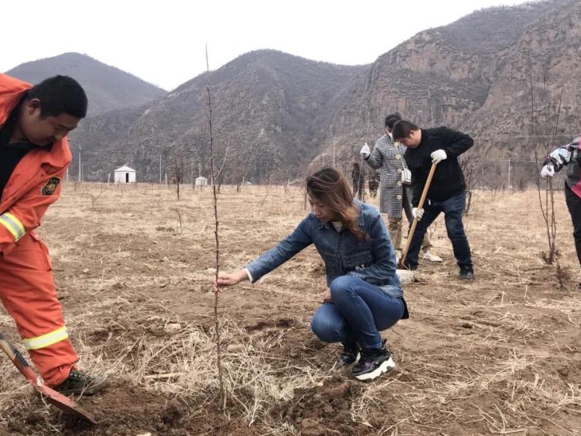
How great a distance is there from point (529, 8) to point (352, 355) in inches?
3351

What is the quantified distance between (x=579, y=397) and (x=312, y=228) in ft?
4.94

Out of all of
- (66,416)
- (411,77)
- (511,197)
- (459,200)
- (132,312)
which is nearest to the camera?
(66,416)

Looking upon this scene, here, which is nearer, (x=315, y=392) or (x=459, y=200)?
(x=315, y=392)

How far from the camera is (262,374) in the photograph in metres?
2.51

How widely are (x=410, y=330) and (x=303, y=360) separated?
0.93m

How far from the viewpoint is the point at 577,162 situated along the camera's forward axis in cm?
448

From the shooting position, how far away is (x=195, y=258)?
18.7ft

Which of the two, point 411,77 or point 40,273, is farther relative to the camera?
point 411,77

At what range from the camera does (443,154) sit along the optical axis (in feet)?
15.4

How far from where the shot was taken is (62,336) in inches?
85.6

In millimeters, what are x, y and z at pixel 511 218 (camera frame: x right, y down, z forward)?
(4793, -1, 10981)

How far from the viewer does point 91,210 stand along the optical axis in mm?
10937

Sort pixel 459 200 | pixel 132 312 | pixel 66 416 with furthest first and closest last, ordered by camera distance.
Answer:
1. pixel 459 200
2. pixel 132 312
3. pixel 66 416

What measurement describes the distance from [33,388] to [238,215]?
8214 mm

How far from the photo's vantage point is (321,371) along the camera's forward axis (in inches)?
102

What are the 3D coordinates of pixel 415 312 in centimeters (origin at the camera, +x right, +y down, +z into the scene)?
(94, 72, 379)

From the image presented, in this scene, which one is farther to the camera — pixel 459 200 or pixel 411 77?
pixel 411 77

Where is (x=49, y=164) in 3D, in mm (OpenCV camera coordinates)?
(-1038, -232, 2028)

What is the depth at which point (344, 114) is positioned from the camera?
68697mm

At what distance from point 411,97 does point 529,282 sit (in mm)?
60667

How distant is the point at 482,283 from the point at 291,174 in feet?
168

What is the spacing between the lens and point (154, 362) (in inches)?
105
